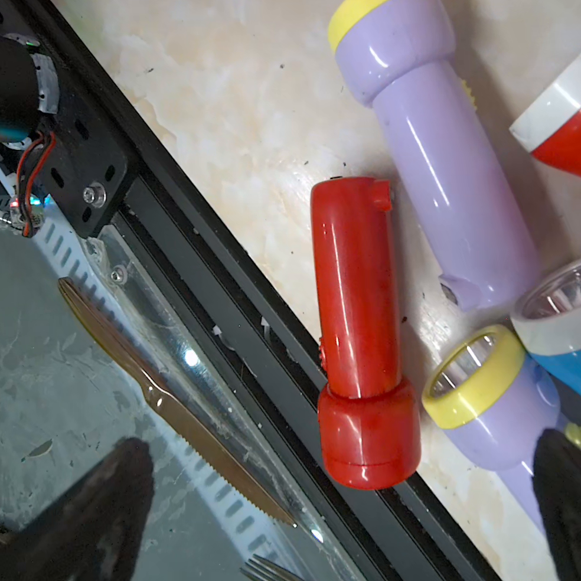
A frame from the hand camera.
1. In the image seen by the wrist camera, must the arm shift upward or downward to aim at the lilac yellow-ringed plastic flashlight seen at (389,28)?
up
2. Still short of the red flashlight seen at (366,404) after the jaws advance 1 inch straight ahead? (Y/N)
Y
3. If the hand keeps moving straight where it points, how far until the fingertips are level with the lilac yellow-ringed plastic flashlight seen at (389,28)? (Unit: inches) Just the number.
3.7
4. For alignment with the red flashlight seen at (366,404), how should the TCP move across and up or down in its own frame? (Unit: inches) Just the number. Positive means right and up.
(0.4, -1.9)
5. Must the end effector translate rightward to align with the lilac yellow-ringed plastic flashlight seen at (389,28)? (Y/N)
Y
